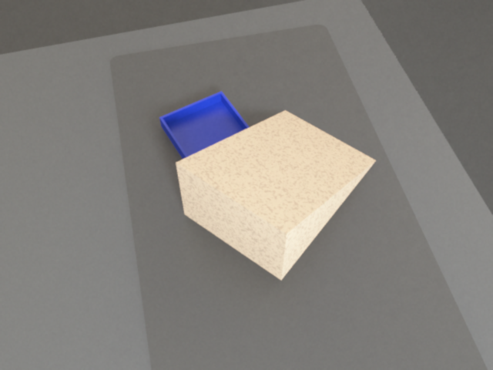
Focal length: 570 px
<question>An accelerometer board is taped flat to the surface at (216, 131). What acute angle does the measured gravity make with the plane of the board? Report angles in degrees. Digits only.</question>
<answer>90</answer>
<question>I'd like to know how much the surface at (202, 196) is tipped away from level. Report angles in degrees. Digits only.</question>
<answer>90</answer>
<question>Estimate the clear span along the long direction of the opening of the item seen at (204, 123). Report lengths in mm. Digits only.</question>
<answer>76</answer>
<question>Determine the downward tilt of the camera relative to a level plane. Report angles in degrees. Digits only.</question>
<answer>55</answer>
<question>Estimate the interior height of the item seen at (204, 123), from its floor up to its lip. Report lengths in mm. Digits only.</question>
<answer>13</answer>
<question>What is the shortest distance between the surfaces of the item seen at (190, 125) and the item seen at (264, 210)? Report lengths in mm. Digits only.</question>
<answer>7</answer>
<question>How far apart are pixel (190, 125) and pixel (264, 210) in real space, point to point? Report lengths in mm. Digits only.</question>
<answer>204</answer>
